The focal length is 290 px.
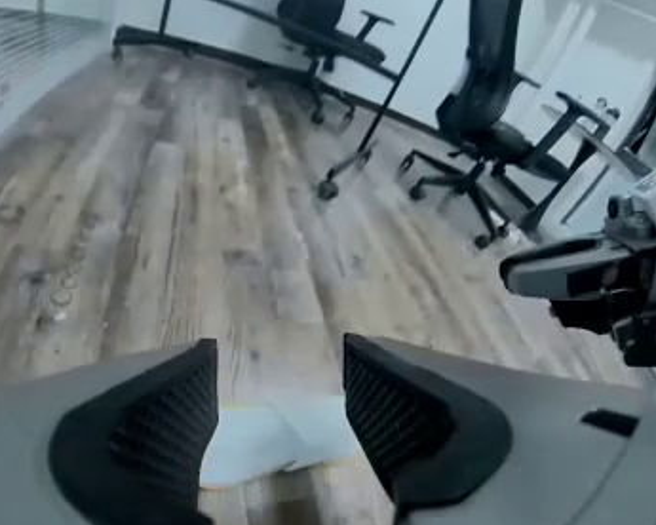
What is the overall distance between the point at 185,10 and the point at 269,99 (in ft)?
2.546

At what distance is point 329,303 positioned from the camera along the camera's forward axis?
23.70 inches

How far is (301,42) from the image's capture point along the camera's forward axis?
1210 mm

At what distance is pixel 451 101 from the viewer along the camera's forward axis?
105.4 centimetres

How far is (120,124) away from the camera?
0.591 metres

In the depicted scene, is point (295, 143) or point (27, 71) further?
point (295, 143)

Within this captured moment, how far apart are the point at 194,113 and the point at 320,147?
0.514 m

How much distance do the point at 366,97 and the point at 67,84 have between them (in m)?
1.909

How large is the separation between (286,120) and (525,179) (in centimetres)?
250.5

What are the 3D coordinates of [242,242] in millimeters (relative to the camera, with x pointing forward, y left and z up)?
(581, 177, 39)

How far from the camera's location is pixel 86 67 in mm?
674

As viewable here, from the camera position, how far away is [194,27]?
115.5 cm

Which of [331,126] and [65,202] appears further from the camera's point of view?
[331,126]

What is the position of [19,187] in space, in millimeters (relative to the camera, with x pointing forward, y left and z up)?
(342, 581, 114)

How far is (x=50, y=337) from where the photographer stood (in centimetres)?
28.3

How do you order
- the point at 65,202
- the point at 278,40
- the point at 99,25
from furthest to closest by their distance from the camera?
the point at 278,40
the point at 99,25
the point at 65,202

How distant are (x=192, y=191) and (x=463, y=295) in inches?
32.18

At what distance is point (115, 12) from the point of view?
0.804m

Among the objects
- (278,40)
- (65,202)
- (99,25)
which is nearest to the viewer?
(65,202)

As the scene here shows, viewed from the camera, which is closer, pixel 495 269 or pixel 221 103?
pixel 221 103

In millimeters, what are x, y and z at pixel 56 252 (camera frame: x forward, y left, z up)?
(341, 434, -5)

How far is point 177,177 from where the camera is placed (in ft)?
1.943

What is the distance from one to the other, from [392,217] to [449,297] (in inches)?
12.63
